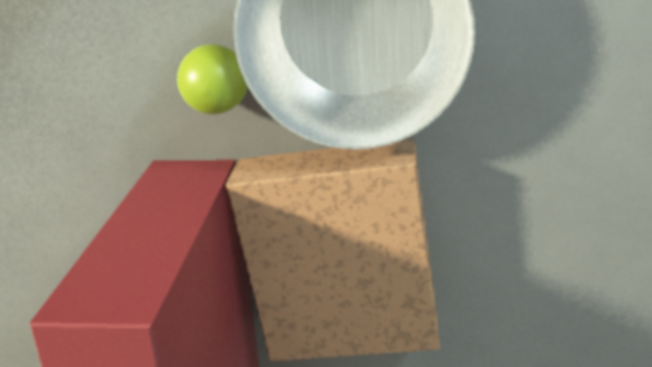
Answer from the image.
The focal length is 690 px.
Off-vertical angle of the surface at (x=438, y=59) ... 37 degrees
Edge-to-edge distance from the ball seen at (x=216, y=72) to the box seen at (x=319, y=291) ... 2.8 cm
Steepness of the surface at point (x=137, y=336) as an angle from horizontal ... 1 degree
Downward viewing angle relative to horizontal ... 62 degrees
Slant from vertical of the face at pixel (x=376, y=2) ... 90 degrees
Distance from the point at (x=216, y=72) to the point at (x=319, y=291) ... 10.7 cm
